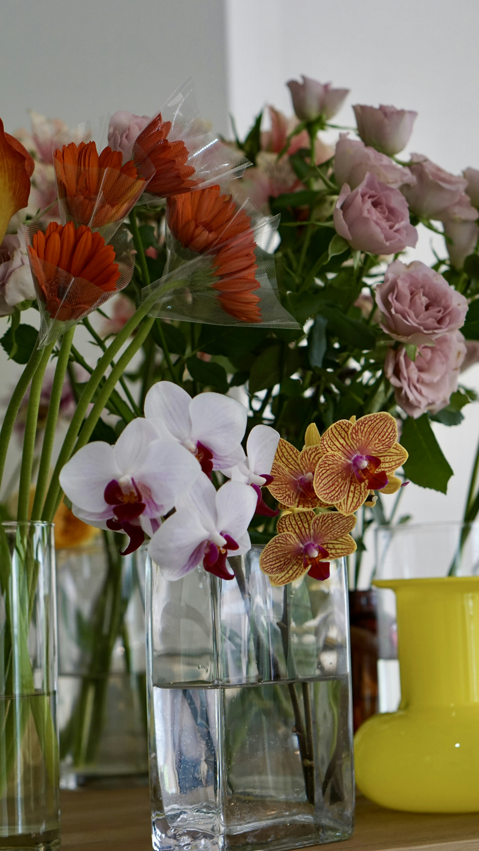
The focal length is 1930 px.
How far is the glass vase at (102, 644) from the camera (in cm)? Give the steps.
Opposite edges: (100, 533), (105, 777)
True size ≈ 22.2 cm
Size in pixels = √((105 − 100)² + (777 − 533)²) = 244 px
Distance = focal length × true size ÷ size in pixels = 1930 × 22.2 ÷ 244 = 175.6 cm
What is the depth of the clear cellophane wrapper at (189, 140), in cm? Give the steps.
Opposite edges: (176, 90), (237, 177)
True size ≈ 7.8 cm
Size in pixels = √((237 − 176)² + (177 − 90)²) = 106 px
Distance = focal length × true size ÷ size in pixels = 1930 × 7.8 ÷ 106 = 142.0 cm
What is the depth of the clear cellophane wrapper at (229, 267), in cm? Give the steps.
Opposite edges: (142, 290), (277, 290)
True size ≈ 9.8 cm
Size in pixels = 277 − 142 = 135 px
Distance = focal length × true size ÷ size in pixels = 1930 × 9.8 ÷ 135 = 140.1 cm
